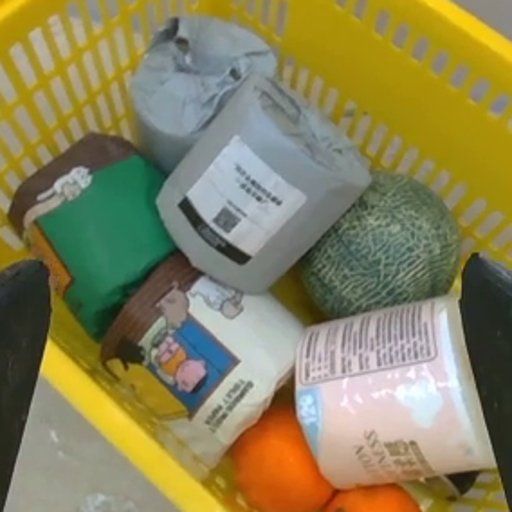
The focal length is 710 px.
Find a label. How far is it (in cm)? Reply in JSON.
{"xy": [238, 202], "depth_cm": 45.6}
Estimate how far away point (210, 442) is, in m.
0.454
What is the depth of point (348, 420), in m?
0.432
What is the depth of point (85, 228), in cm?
49.0
